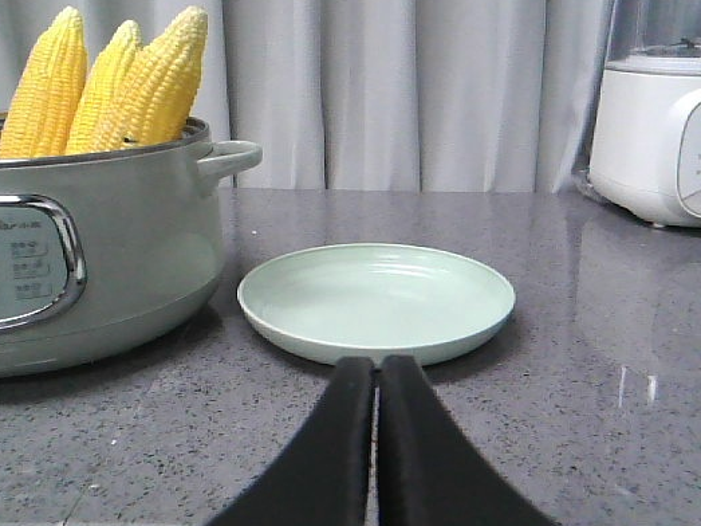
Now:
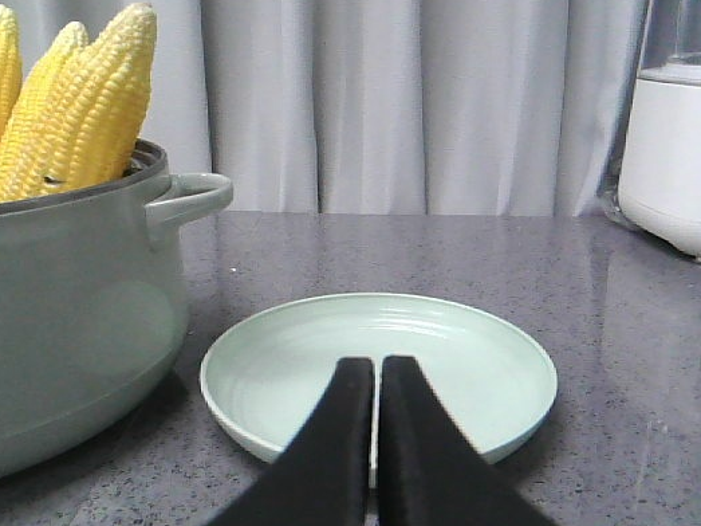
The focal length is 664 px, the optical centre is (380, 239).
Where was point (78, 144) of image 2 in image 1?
[149, 112]
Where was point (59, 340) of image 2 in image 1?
[139, 256]
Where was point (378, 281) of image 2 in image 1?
[377, 241]
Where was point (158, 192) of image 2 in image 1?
[205, 153]
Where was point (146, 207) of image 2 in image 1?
[198, 162]
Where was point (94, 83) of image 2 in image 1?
[162, 67]
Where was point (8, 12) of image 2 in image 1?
[75, 12]
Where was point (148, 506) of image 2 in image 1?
[204, 382]
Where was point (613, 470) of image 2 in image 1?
[555, 364]
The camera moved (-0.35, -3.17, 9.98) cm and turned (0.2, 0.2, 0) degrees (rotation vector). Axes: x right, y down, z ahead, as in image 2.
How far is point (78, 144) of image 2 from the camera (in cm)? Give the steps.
Same point in image 1: (149, 112)
Lens distortion: small
With the camera's turn undone = (149, 112) rotated by (-0.2, -0.2, 0) degrees = (147, 114)
Parallax in x = 147 - 78 = 69 px
Pixels from centre = 147 - 380 = -233 px
Depth = (focal length · move right - pixels from centre · move ahead) / parallax = (664 · (-0.35) - (-233) · 9.98) / 69 = (-232.4 - (-2325.34)) / 69 = 2092.94 / 69 = 30.3 cm
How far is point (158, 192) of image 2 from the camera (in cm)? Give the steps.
Same point in image 1: (205, 153)
Lens distortion: small
With the camera's turn undone = (205, 153) rotated by (-0.2, -0.2, 0) degrees = (203, 155)
Parallax in x = 203 - 158 = 45 px
Pixels from centre = 203 - 380 = -177 px
Depth = (focal length · move right - pixels from centre · move ahead) / parallax = (664 · (-0.35) - (-177) · 9.98) / 45 = (-232.4 - (-1766.46)) / 45 = 1534.06 / 45 = 34.1 cm
